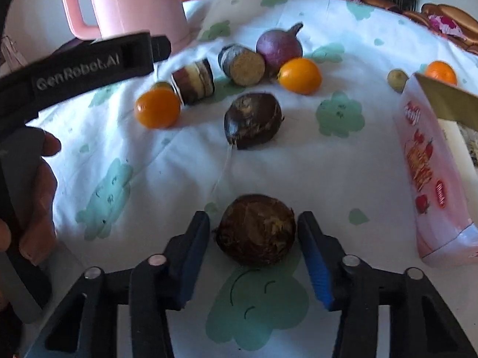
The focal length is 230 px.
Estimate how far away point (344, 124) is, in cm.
17.6
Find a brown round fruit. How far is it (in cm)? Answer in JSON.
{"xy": [256, 231], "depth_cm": 10.2}
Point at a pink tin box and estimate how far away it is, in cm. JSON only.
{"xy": [426, 99], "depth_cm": 12.2}
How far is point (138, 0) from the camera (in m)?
0.218
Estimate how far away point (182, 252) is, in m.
0.083
